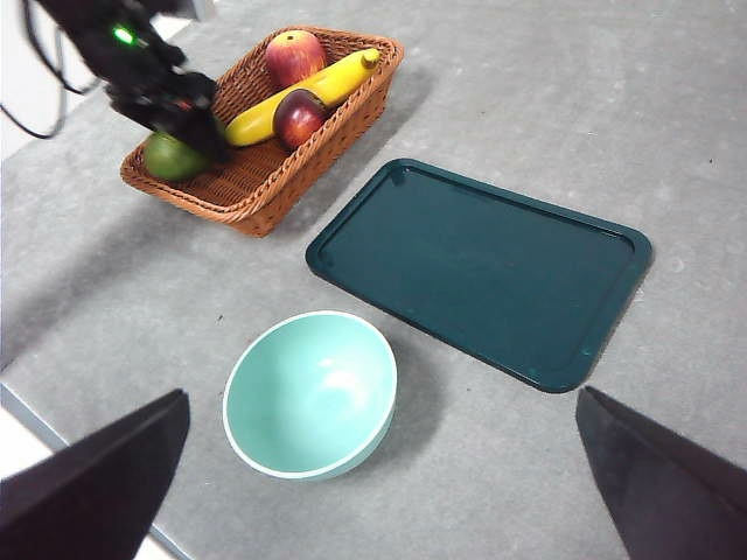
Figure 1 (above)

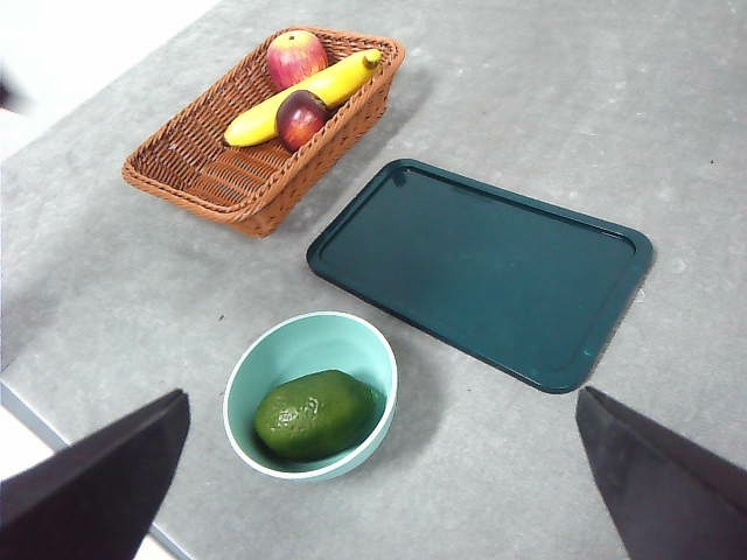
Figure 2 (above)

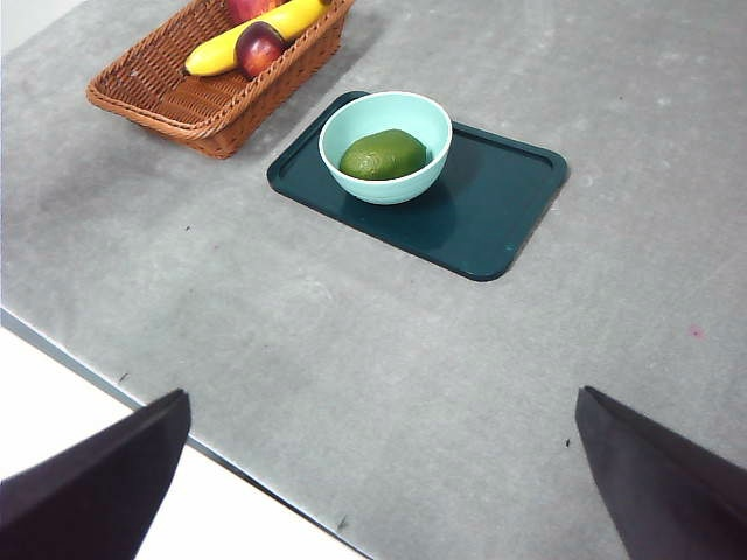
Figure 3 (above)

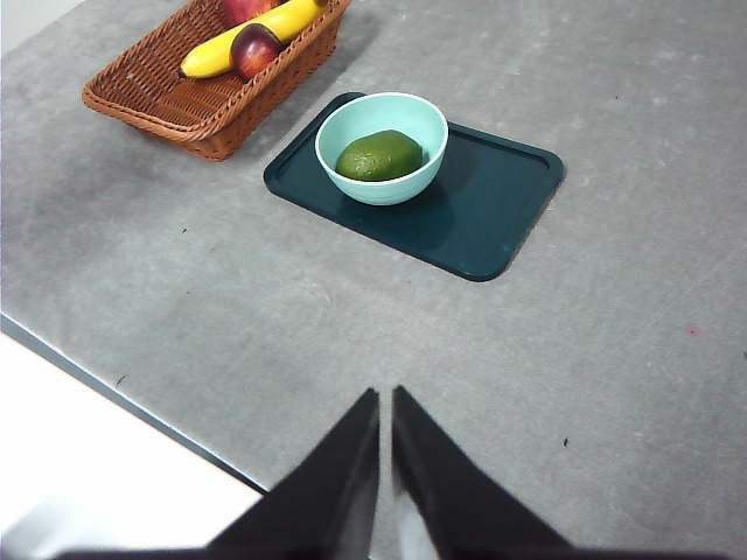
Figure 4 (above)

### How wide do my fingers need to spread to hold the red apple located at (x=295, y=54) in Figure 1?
The real width of the red apple located at (x=295, y=54) in Figure 1 is roughly 2.5in.

